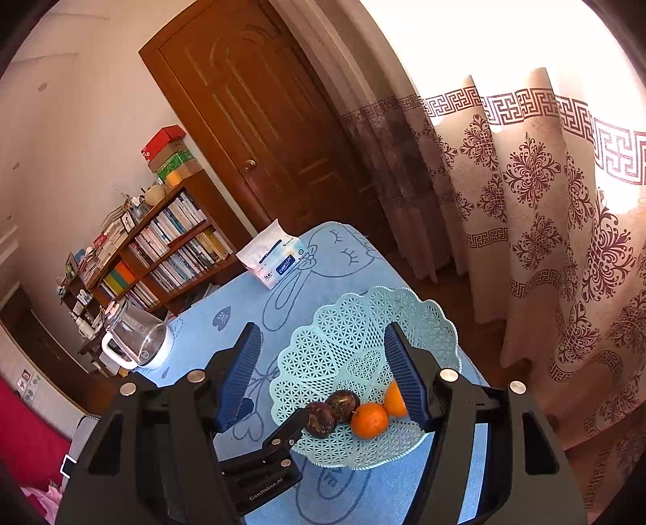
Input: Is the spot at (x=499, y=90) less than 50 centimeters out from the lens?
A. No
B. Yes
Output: B
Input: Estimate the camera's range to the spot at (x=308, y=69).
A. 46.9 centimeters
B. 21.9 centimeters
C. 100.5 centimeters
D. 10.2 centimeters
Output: C
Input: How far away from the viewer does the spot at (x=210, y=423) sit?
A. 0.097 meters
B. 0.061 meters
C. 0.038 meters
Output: B
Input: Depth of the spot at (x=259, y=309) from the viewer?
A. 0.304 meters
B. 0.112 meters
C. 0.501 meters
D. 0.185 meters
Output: C
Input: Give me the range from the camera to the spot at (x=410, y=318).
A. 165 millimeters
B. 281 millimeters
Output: B
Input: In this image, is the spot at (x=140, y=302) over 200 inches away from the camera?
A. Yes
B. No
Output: B
